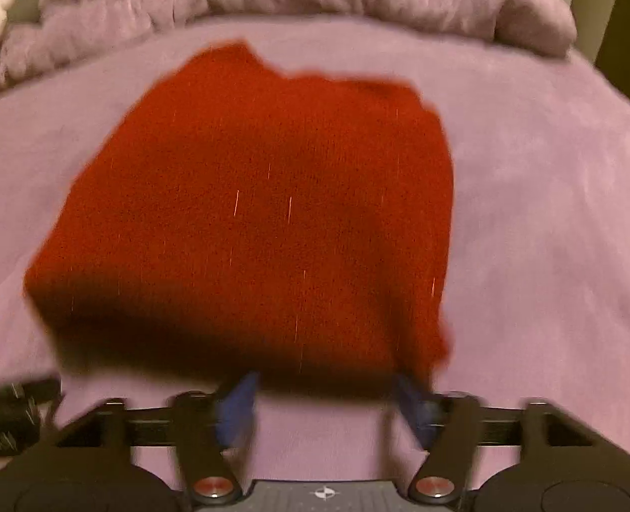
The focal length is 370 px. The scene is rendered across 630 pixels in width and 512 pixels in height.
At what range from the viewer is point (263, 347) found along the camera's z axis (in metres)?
0.156

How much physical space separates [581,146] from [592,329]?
284 mm

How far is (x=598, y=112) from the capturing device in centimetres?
45.1

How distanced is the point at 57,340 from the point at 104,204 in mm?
102

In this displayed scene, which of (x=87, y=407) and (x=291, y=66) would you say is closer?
(x=87, y=407)

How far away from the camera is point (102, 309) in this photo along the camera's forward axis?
0.161 m

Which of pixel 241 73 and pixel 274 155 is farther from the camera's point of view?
pixel 241 73

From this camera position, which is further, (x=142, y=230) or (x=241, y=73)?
(x=241, y=73)

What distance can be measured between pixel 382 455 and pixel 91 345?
17.5 cm

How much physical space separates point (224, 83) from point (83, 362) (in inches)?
7.92

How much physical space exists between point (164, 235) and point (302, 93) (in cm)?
12.9

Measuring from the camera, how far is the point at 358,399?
0.565 feet

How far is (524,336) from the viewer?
7.71 inches

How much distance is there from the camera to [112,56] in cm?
58.4

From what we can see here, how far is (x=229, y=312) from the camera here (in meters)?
0.150

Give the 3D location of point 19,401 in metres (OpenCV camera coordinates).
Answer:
(-0.127, 0.057, 0.112)

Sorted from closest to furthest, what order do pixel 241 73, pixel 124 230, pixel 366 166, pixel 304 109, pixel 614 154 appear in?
pixel 124 230 < pixel 366 166 < pixel 304 109 < pixel 241 73 < pixel 614 154

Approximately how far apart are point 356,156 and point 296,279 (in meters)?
0.070

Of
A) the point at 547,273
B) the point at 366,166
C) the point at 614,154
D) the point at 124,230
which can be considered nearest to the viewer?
the point at 124,230

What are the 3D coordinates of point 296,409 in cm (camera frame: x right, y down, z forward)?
(-0.9, 7.4, 17.0)

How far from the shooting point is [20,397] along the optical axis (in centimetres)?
11.4

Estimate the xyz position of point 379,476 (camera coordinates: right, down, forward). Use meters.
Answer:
(0.029, 0.099, 0.146)

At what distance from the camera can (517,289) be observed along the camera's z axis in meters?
0.219
